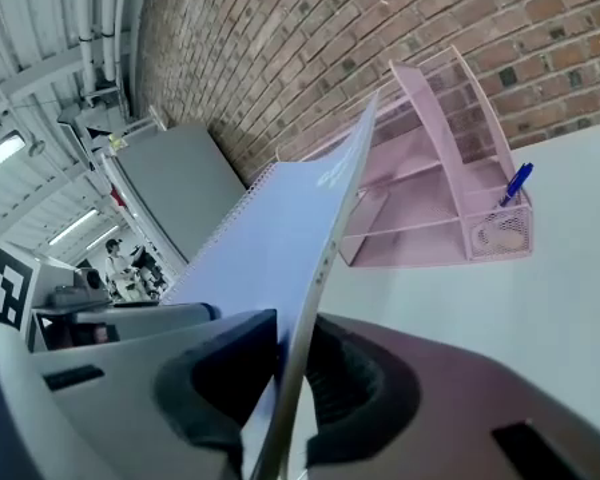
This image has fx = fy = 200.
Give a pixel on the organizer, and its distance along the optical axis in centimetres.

(438, 189), 28.8 centimetres

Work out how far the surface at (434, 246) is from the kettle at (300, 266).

I can't answer that: there isn't a kettle in the photo.

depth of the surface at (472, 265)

About 24.3 centimetres

